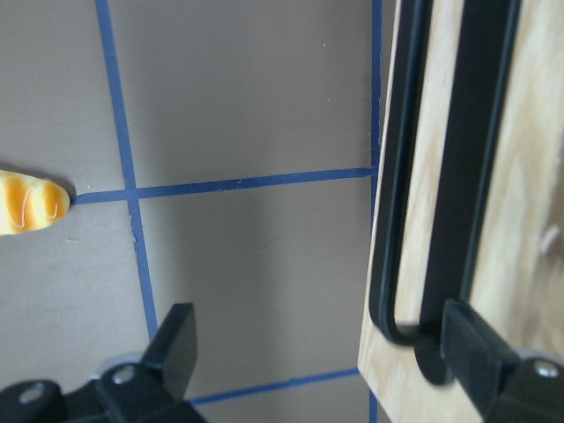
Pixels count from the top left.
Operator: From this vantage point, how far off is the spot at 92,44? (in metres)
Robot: 0.343 m.
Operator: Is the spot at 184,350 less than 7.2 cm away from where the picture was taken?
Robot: No.
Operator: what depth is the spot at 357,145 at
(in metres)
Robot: 0.413 m.
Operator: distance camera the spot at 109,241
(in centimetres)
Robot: 38.8 cm.
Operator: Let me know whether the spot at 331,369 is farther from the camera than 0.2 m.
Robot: Yes.
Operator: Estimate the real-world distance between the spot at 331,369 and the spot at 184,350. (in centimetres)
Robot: 38.7 cm.
